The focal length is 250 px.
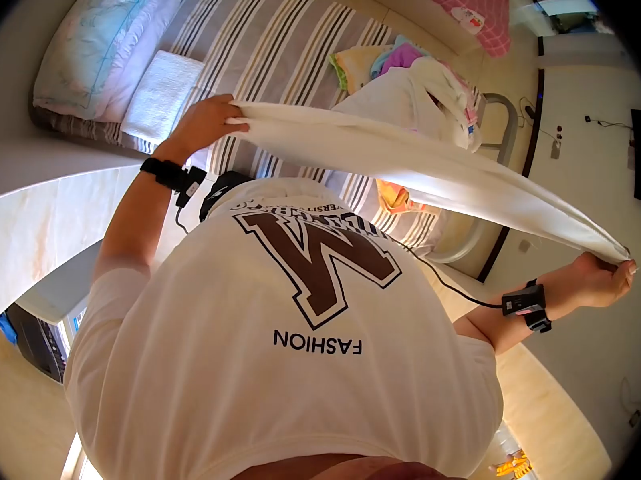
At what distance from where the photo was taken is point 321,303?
180mm

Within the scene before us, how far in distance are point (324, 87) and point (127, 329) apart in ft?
2.748

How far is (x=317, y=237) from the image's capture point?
22.8 centimetres

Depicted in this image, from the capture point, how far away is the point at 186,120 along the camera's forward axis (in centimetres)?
29.7

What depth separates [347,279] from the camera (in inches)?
8.06

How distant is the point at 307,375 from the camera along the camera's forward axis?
0.144 m

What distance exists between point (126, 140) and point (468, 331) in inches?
42.88

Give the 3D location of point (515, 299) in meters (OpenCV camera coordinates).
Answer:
(0.253, 0.073, 0.236)

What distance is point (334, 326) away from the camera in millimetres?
176

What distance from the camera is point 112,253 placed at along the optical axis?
235 mm

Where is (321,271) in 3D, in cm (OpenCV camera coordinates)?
(0.1, 2.6, 19.9)

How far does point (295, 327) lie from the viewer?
0.551 feet

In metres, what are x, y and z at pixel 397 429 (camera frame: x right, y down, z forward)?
(0.058, 0.134, 0.130)

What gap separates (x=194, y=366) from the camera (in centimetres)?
12.7

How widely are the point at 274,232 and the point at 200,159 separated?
0.691 m

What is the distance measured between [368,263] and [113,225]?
31.8 centimetres

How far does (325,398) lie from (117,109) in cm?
95.6

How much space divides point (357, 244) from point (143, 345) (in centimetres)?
20.6
